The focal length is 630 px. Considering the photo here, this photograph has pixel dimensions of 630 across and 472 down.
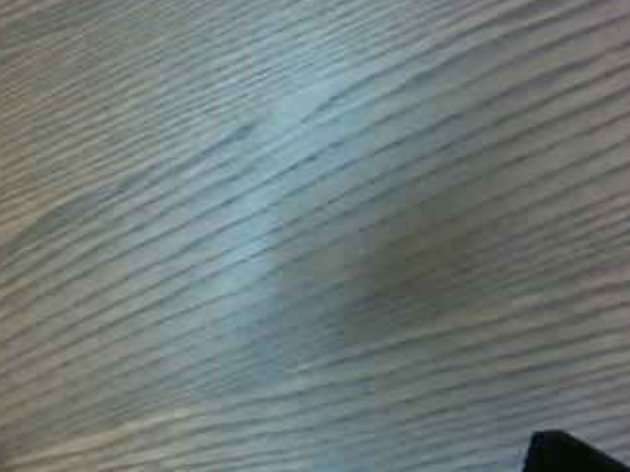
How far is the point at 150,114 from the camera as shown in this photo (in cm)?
29.9

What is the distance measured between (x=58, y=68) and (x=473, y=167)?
8.12 inches

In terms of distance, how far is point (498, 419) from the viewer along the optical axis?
0.308m

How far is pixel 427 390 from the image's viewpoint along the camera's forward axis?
308 mm

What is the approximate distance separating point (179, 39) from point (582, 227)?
8.01 inches

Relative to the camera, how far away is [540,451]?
96 millimetres

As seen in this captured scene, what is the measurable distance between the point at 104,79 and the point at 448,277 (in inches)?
7.53

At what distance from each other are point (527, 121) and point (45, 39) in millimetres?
233

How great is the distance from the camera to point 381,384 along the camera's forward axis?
0.308 meters

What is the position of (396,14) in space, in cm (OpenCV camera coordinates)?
(3.5, -10.0, 29.0)

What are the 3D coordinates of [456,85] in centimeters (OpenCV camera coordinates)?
(6.1, -6.7, 29.1)

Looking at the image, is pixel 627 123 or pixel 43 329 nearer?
pixel 627 123

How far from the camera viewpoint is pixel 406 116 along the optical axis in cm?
29.4

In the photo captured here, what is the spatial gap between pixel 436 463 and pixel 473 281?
3.57 inches

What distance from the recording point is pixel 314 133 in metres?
0.297

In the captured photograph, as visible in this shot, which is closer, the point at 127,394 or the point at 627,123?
the point at 627,123

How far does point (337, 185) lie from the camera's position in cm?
29.9

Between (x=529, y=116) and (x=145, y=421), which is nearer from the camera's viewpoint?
(x=529, y=116)

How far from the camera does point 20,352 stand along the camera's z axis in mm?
317

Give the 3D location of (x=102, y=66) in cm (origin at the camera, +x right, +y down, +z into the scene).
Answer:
(-10.5, -8.5, 29.8)

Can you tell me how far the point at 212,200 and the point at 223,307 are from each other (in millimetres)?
54
